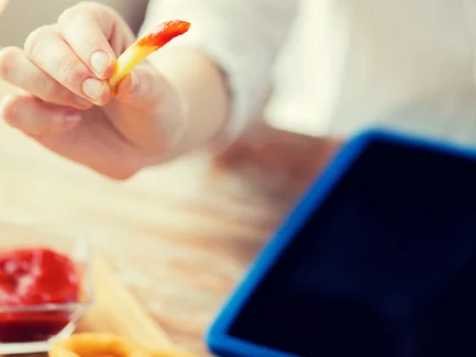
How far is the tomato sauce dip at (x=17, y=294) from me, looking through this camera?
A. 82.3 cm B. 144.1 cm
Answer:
A
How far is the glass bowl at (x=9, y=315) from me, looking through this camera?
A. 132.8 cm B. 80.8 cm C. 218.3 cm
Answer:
B
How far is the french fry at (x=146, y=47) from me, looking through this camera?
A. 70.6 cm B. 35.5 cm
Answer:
A
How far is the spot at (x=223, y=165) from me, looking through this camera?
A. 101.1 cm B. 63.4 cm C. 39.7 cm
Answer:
A
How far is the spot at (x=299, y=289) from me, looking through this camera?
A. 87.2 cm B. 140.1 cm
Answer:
A
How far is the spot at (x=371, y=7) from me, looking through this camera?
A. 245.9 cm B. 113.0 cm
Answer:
B
